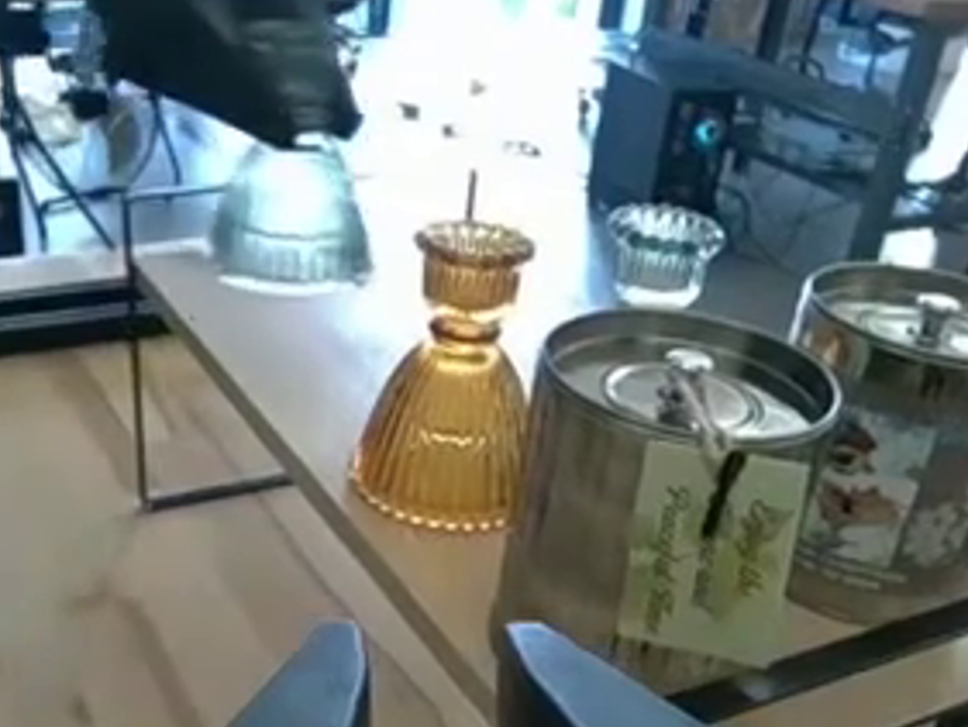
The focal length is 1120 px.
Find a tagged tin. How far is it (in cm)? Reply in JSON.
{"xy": [680, 401], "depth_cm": 27.5}
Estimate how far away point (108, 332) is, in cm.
81.7
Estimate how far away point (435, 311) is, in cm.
37.2
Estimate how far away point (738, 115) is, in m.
3.55
